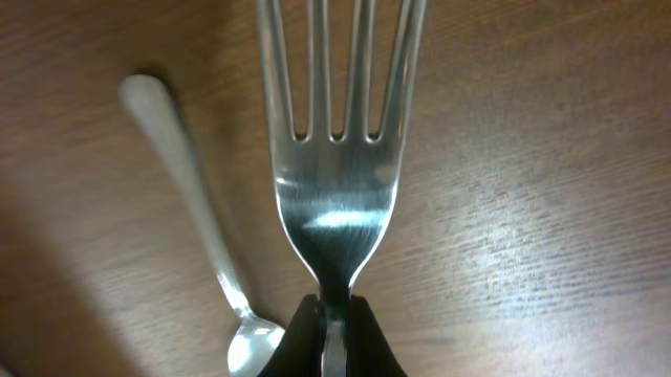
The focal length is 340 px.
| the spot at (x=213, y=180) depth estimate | 6 in |
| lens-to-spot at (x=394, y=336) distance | 8 in |
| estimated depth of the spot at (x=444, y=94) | 6 in |
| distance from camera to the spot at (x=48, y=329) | 8 in |
